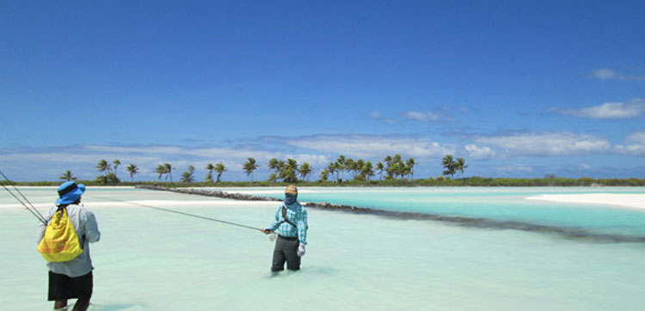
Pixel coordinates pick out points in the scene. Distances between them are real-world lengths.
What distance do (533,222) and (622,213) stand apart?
8.61 metres

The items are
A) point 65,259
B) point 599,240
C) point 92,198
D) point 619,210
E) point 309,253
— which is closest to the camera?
point 65,259

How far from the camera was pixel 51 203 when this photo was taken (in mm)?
31203

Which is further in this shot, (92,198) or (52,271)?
(92,198)

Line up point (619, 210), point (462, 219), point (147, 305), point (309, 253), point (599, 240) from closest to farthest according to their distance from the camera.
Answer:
point (147, 305) → point (309, 253) → point (599, 240) → point (462, 219) → point (619, 210)

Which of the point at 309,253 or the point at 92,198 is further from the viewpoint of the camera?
the point at 92,198

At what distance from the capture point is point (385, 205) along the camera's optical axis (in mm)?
33531

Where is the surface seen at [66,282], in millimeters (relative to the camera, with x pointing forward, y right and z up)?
(5410, -2952, -1464)

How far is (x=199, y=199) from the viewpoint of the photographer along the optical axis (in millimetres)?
38188

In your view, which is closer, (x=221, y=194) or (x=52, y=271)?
(x=52, y=271)

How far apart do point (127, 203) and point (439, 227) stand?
908 inches

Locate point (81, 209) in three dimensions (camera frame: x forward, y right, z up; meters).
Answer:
(5.27, -2.71, -0.60)

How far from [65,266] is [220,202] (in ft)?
96.0

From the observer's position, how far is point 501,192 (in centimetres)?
6159

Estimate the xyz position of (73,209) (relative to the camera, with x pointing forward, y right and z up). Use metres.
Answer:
(5.21, -2.77, -0.60)

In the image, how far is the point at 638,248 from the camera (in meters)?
13.1

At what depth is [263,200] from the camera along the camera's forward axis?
36.2 meters

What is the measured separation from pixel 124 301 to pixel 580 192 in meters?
63.1

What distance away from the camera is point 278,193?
59.4m

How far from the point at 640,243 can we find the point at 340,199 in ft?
99.8

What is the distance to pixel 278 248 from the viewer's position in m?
7.90

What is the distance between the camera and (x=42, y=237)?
17.0ft

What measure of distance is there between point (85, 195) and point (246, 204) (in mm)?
25577
